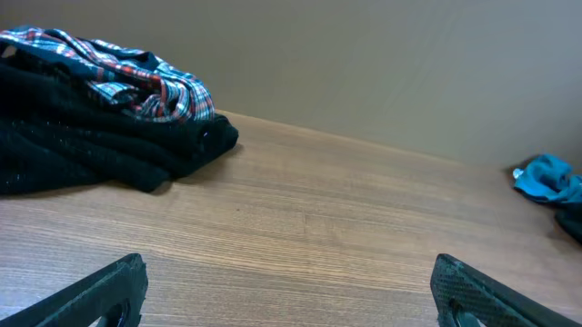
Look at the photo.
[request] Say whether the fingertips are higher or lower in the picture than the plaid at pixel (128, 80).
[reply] Lower.
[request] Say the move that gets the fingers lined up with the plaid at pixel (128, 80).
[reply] Left by 19.8 centimeters, up by 0.7 centimeters.
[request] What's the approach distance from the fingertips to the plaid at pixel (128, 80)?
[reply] 29.4 centimeters.
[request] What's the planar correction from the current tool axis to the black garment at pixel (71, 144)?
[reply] Left by 23.7 centimeters, down by 4.7 centimeters.
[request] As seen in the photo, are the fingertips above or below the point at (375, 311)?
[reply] Above.
